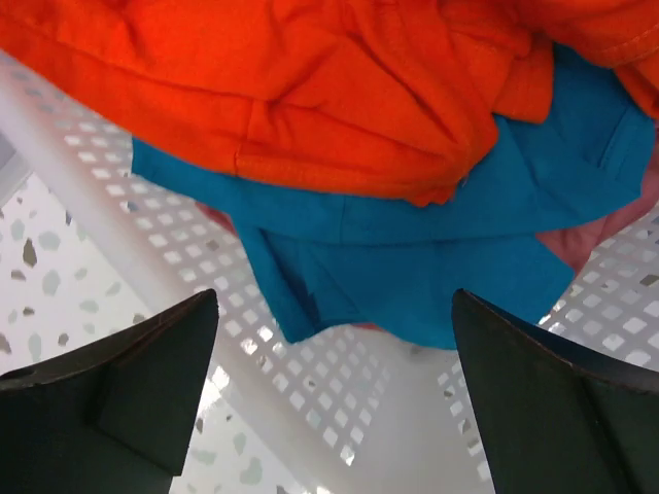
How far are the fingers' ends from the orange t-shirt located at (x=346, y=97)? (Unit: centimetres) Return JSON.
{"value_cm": 9.2}
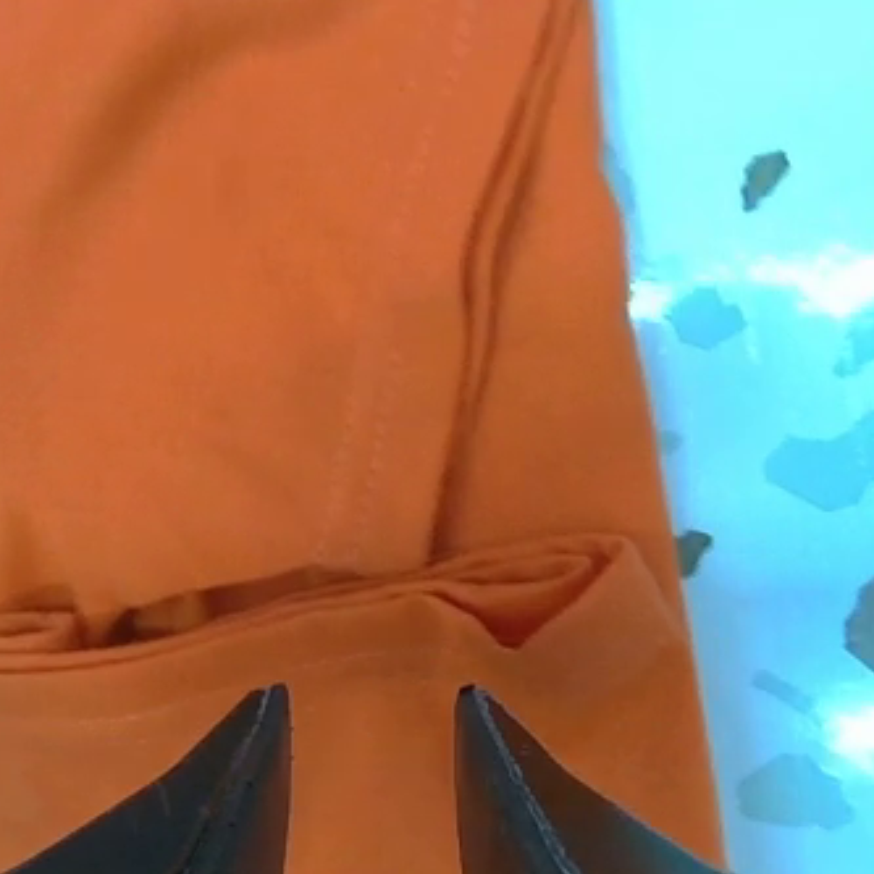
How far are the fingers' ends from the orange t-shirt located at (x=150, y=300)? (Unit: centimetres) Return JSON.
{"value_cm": 10.1}
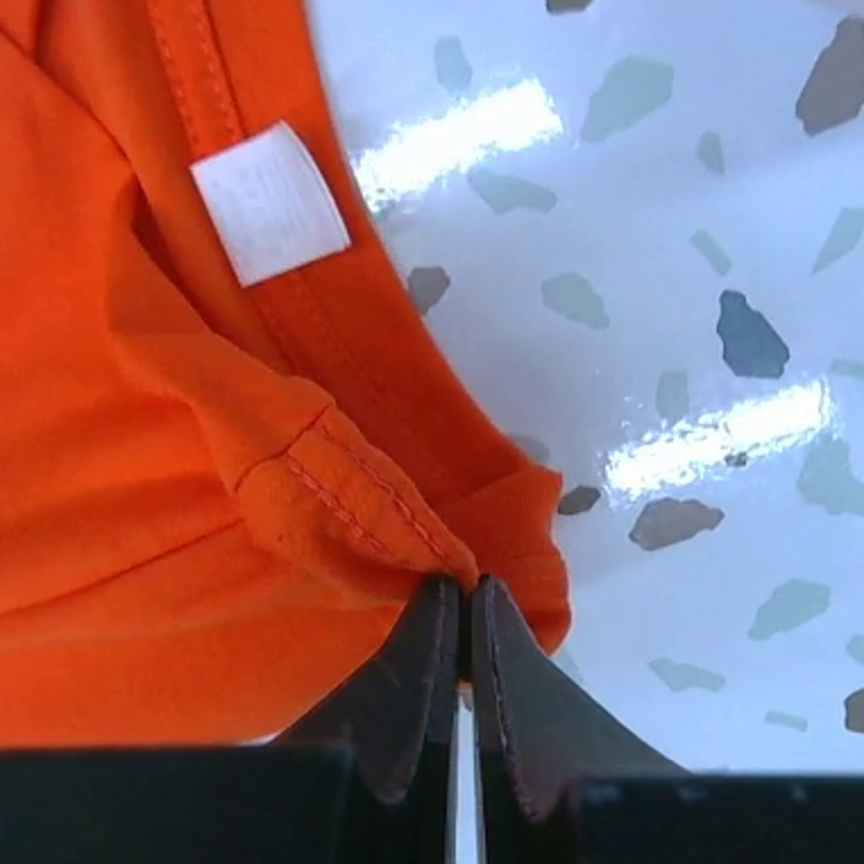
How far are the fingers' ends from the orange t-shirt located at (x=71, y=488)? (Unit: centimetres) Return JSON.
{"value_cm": 10.0}
